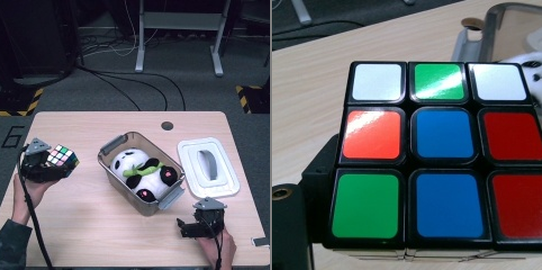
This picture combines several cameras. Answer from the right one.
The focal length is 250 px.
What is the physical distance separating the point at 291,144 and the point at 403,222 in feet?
0.874

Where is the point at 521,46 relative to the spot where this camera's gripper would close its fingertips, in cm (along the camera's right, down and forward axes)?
(12.3, -11.1, 16.9)

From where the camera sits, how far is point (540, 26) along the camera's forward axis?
263 millimetres

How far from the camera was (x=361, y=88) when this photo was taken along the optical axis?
0.287 ft

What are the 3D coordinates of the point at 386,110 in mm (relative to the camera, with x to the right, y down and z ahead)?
(-7, -8, 83)

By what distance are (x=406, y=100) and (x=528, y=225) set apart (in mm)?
53

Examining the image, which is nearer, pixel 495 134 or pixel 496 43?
pixel 495 134

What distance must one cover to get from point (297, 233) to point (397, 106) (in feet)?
0.158

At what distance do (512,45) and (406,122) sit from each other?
0.844ft

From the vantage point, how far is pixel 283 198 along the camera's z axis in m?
0.066

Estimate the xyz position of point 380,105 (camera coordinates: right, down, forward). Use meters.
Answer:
(-0.009, -0.010, 0.084)

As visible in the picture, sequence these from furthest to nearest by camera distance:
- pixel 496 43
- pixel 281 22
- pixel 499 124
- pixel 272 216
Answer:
pixel 281 22 → pixel 496 43 → pixel 499 124 → pixel 272 216

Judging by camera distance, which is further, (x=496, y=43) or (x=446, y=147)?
(x=496, y=43)

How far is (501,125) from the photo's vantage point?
7.9 cm

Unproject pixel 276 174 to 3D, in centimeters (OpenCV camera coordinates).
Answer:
(-14.4, 4.4, 26.8)

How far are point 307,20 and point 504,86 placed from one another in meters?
1.763

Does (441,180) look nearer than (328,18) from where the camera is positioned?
Yes

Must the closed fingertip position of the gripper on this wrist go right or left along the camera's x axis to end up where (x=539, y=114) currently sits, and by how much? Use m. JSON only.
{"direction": "right", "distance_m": 0.078}

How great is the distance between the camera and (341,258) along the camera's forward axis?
0.730 ft

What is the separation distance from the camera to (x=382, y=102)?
8.4 cm

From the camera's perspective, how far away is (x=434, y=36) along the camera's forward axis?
44.0 centimetres

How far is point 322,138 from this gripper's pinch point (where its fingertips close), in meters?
0.217

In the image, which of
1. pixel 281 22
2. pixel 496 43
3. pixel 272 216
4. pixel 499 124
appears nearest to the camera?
pixel 272 216

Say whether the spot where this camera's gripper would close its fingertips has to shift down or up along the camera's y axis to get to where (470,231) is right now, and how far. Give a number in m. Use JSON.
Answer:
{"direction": "down", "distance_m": 0.017}

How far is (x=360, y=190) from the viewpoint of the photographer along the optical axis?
0.224 ft

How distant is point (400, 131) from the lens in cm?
7.8
